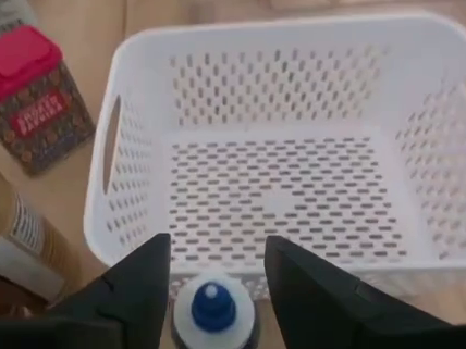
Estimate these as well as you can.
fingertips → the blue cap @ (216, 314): 2cm
